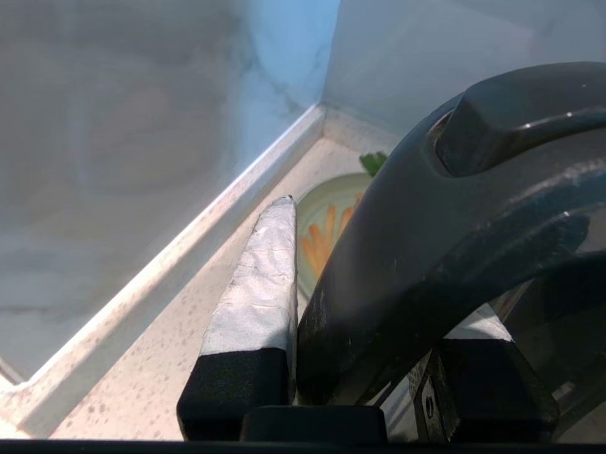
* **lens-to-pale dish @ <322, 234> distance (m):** 0.43
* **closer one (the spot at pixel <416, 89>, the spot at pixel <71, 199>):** spot at pixel <71, 199>
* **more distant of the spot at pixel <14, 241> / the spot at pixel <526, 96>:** spot at pixel <14, 241>
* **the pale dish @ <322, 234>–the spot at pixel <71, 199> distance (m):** 0.26
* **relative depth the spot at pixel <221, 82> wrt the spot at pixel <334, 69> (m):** -0.18
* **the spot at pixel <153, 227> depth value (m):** 0.31
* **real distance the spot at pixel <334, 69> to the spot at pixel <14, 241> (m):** 0.38
